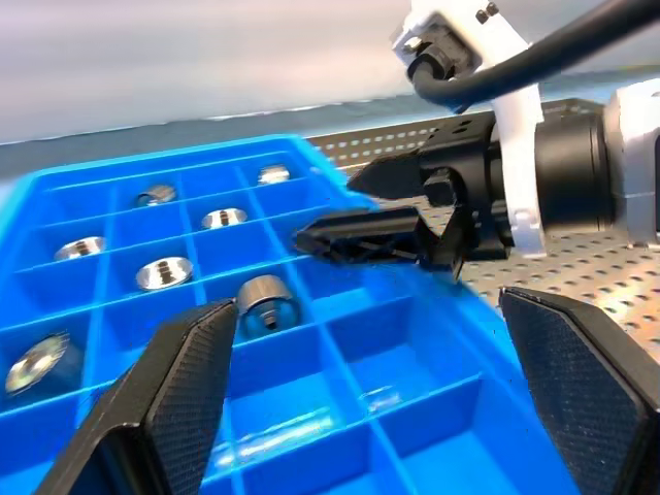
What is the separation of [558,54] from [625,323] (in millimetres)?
236

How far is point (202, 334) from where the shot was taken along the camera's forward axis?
82mm

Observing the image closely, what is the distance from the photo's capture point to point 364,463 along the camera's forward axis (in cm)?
16.4

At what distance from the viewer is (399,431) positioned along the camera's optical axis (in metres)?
0.164

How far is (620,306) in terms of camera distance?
0.278 metres

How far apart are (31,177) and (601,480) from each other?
1.183ft

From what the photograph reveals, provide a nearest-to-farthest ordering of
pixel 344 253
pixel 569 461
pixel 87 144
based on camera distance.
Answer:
pixel 569 461 → pixel 344 253 → pixel 87 144

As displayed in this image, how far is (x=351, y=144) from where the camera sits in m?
0.492

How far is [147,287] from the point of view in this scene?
0.787 feet

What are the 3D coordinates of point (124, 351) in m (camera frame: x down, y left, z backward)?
(0.056, 0.113, -0.223)

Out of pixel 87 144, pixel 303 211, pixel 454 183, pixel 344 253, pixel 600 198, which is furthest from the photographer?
pixel 87 144

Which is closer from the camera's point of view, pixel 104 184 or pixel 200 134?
pixel 104 184

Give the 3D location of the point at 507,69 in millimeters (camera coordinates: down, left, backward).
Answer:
(-48, -47, -107)

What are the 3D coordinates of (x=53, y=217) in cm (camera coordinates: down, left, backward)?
(-2.4, 20.4, -29.7)

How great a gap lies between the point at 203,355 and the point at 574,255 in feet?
1.086

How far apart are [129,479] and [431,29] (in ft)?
0.560

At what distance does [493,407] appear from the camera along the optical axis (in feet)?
0.544

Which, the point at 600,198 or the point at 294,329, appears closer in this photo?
the point at 600,198

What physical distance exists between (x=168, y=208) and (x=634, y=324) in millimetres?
326

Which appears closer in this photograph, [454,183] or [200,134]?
[454,183]

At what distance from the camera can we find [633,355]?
0.219ft

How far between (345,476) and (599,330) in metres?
0.128

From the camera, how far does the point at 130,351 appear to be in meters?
0.225
